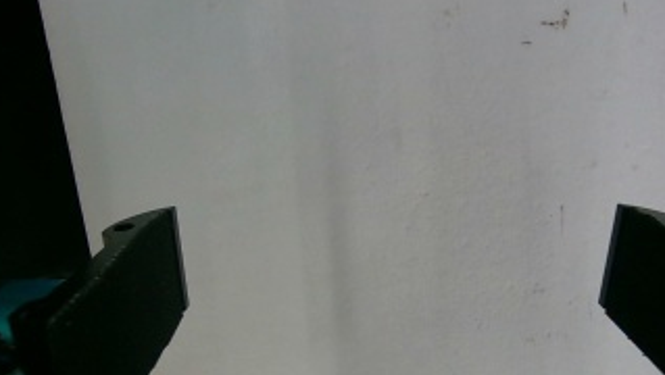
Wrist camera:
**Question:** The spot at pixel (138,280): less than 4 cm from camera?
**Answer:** Nope.

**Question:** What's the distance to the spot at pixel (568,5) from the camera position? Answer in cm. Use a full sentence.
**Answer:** The camera is separated from the spot at pixel (568,5) by 21.6 cm.

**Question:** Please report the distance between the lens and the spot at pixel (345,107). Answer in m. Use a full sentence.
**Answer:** Along the camera's viewing axis, the spot at pixel (345,107) is 0.219 m out.

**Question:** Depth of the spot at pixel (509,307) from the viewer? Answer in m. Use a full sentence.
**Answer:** Measured from the camera, the spot at pixel (509,307) is 0.234 m away.

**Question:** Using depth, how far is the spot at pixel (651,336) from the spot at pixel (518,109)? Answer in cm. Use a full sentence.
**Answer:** Measured point to point, the spot at pixel (651,336) and the spot at pixel (518,109) are 15.7 cm apart.

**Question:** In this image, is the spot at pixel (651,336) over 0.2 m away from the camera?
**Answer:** Nope.

